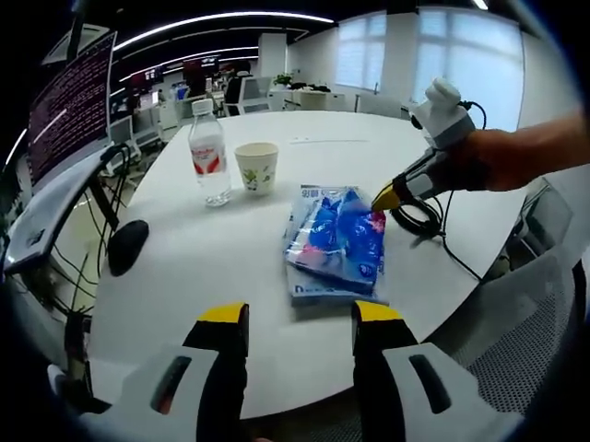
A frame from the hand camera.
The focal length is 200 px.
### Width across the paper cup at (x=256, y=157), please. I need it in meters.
Approximately 0.059m

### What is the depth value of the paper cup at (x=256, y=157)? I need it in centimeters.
Approximately 28.0cm

